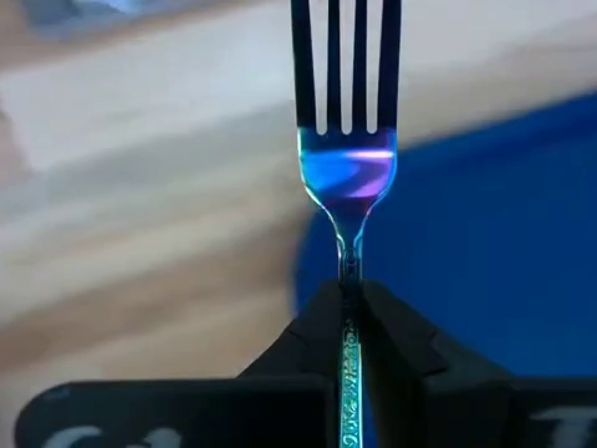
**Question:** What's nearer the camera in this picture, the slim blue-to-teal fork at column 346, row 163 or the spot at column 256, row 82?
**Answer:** the slim blue-to-teal fork at column 346, row 163

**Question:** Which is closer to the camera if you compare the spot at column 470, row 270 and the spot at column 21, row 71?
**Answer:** the spot at column 21, row 71

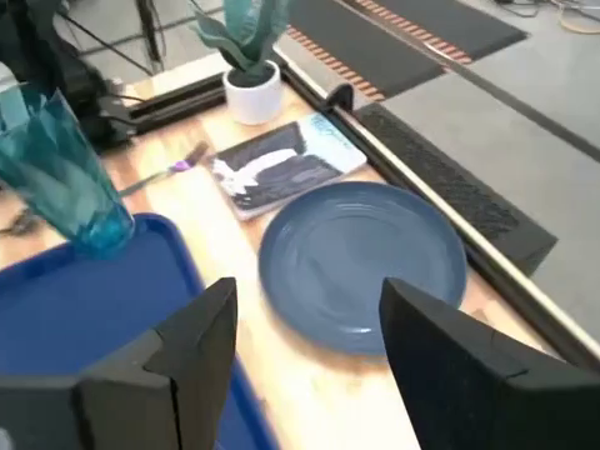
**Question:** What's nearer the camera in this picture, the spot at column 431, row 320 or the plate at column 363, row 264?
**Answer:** the spot at column 431, row 320

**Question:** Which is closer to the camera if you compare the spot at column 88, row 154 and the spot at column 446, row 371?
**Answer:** the spot at column 446, row 371

